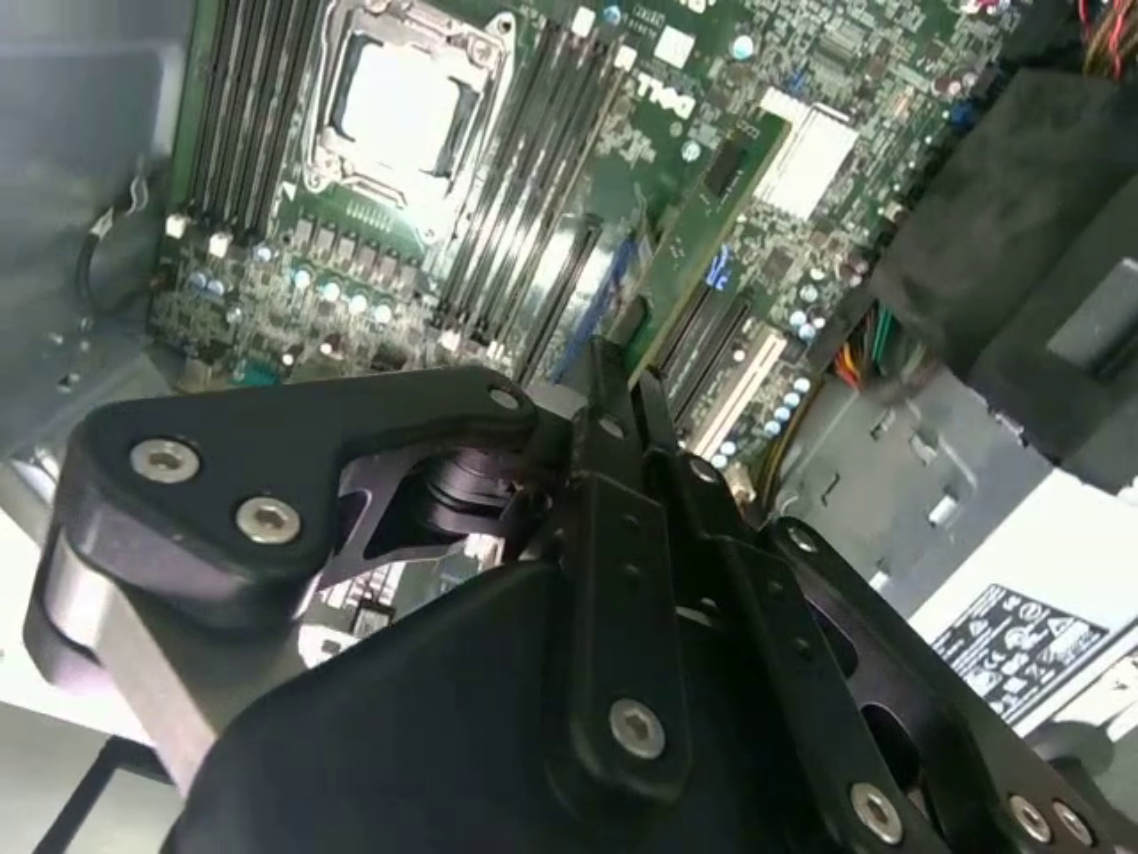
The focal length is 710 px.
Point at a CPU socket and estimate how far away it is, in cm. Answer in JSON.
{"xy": [413, 84], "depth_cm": 29.2}
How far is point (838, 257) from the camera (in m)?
0.327
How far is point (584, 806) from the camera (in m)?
0.059
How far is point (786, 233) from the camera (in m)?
0.323
